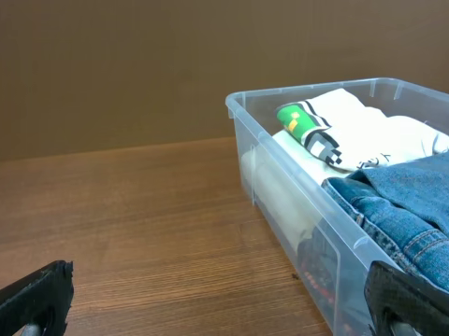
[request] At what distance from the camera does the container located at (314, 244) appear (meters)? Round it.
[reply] 0.24 m
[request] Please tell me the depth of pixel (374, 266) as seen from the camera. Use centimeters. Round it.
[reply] 9 cm
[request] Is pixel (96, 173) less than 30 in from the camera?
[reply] yes
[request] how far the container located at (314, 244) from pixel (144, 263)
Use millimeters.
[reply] 191 mm
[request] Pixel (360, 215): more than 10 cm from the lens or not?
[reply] yes
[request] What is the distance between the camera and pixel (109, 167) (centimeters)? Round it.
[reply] 54 cm
